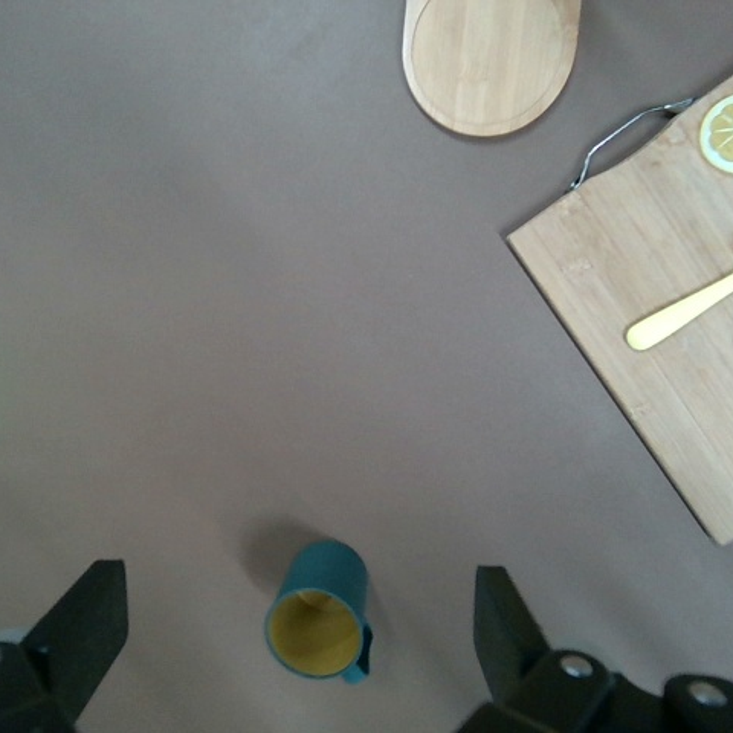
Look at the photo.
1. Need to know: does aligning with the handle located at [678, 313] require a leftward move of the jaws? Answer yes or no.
No
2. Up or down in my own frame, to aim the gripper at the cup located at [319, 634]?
Down
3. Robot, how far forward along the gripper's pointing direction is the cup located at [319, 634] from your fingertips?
Approx. 35.1 centimeters
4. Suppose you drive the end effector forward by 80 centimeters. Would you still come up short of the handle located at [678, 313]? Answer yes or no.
No
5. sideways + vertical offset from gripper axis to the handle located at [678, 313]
28.7 centimeters right, then 8.3 centimeters up
